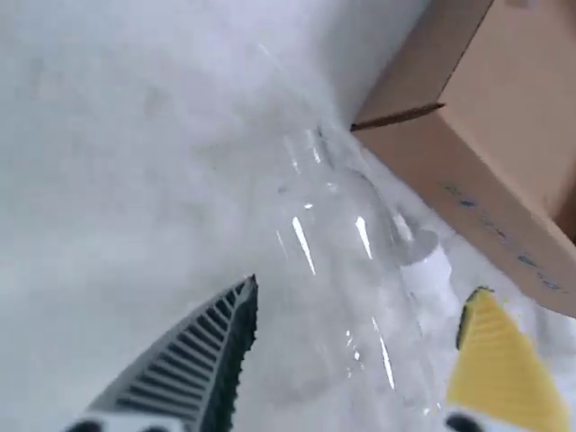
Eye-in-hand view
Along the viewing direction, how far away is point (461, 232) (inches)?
7.8 inches

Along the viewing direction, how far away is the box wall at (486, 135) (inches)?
8.1 inches

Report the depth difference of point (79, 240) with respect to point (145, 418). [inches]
2.5 inches

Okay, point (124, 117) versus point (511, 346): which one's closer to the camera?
Point (511, 346)

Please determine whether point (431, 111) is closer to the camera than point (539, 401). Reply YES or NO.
NO

